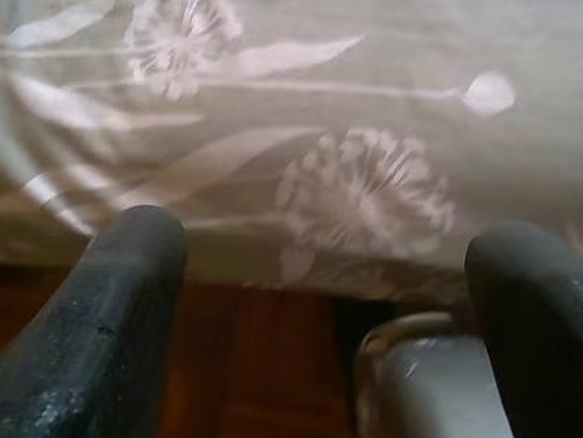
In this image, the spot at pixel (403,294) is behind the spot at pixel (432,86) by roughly eighty-five millimetres.
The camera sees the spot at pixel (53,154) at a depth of two hundred sixty-seven millimetres.
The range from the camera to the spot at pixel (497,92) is two hundred fifty-two millimetres.
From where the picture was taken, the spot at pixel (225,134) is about two hundred sixty-two millimetres away.
